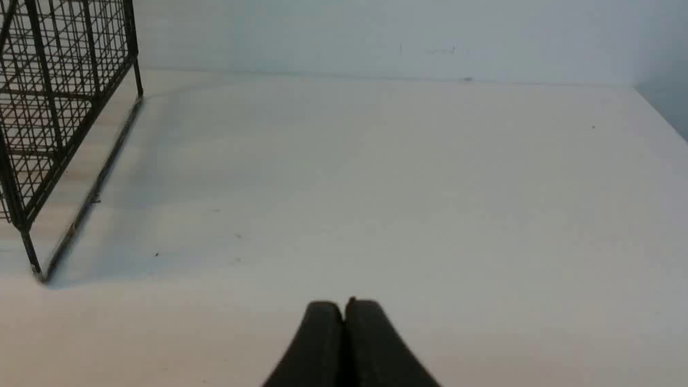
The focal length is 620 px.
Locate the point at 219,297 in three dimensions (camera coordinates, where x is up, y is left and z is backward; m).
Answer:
(-0.057, 0.069, -0.342)

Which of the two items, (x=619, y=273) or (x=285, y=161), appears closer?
(x=619, y=273)

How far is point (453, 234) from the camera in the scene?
40.0cm

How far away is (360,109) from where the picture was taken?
54.2 cm

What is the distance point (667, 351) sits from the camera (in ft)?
1.072

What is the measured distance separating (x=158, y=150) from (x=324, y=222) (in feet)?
0.504

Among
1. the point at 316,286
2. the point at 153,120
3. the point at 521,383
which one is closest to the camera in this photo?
the point at 521,383

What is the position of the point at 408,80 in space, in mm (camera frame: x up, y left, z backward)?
(108, -62, -593)

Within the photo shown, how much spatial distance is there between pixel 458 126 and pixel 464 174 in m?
0.075

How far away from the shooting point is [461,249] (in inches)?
15.27

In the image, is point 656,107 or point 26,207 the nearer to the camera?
point 26,207

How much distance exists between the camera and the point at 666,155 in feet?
1.635

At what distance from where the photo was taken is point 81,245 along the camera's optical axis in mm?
374

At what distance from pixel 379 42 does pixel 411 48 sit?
30 millimetres

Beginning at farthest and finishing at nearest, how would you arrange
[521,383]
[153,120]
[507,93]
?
[507,93] > [153,120] > [521,383]

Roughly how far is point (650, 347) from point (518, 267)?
0.080m

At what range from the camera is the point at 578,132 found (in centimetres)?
52.3

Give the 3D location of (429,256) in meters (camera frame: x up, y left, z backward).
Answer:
(-0.039, -0.052, -0.381)

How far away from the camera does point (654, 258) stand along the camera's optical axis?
0.390 m

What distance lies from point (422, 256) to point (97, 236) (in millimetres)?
201

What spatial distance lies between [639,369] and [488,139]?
0.768 feet

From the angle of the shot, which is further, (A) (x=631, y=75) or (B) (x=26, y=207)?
(A) (x=631, y=75)

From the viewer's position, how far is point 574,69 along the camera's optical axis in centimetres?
58.6
